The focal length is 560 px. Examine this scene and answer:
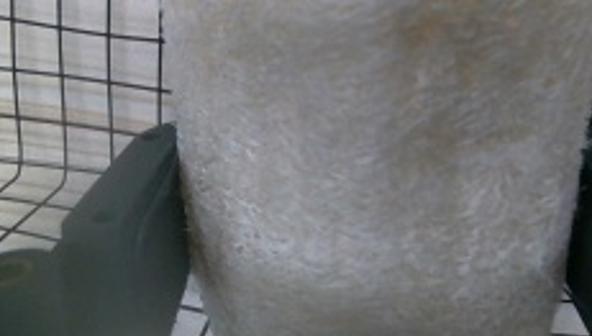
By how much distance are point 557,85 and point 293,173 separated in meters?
0.03

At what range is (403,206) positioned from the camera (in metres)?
0.07

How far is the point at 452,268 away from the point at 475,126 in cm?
1.9

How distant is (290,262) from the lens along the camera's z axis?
0.237ft

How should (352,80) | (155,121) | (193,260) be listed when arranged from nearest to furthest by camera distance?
(352,80), (193,260), (155,121)

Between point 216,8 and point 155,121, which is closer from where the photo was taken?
point 216,8

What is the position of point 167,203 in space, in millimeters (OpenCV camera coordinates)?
(-19, 5, 83)

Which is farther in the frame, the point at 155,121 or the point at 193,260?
the point at 155,121

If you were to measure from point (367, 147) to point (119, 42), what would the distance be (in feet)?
0.33

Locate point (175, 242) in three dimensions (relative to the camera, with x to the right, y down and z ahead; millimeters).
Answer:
(-18, 11, 87)

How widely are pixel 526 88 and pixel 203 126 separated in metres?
0.04

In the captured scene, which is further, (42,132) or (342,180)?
(42,132)

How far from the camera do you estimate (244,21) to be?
0.06 metres

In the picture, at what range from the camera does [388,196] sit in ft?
0.21

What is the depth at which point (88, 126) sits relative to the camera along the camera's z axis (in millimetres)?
150

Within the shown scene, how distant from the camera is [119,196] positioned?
0.08m

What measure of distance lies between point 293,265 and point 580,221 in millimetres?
45

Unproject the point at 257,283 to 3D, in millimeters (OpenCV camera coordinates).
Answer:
(-5, 15, 77)

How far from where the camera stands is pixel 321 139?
2.49 inches

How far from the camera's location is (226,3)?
0.06 m

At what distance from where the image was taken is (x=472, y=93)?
6.0 centimetres

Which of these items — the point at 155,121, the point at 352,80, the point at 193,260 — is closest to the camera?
the point at 352,80
